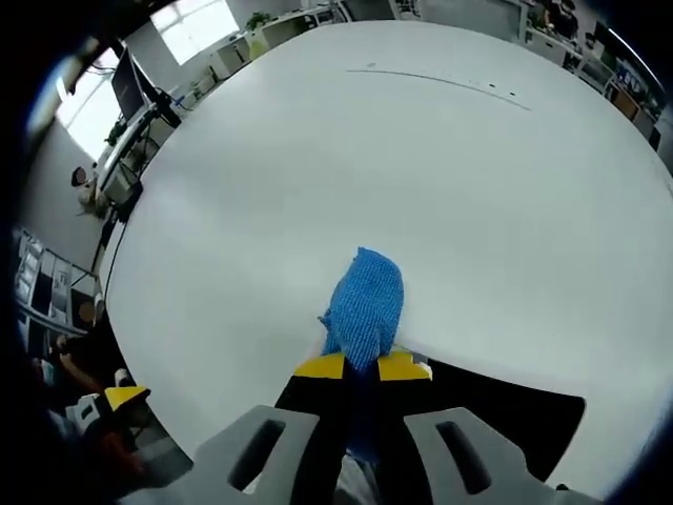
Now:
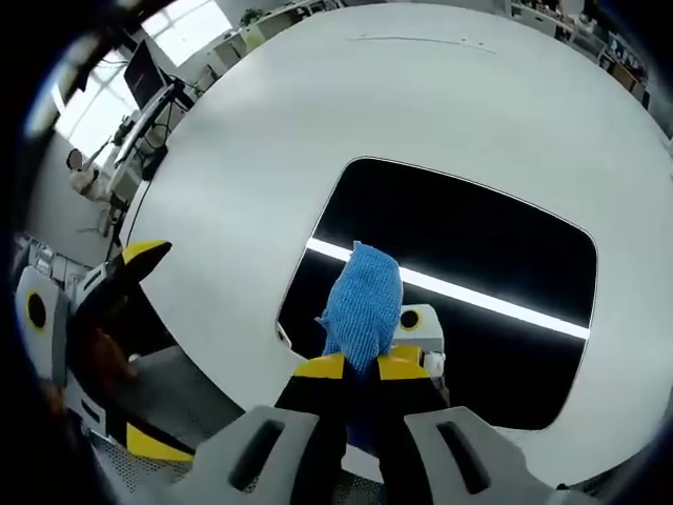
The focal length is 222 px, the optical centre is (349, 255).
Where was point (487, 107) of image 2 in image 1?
[524, 223]
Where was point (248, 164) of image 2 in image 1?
[215, 273]
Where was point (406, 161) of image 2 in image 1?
[409, 333]
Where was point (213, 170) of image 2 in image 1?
[180, 259]
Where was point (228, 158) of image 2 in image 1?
[194, 248]
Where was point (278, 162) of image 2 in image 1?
[248, 288]
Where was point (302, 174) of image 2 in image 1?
[277, 321]
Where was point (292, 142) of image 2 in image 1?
[265, 258]
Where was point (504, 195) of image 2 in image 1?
[511, 381]
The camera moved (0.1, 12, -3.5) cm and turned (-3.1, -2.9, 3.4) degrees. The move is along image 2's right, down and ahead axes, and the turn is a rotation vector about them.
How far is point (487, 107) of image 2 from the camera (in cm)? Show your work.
Same point in image 1: (524, 223)
Lens distortion: too large to triangulate
Depth ≈ 16.9 cm
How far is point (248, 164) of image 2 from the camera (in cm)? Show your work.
Same point in image 1: (215, 273)
Lens distortion: too large to triangulate
Depth ≈ 22.4 cm
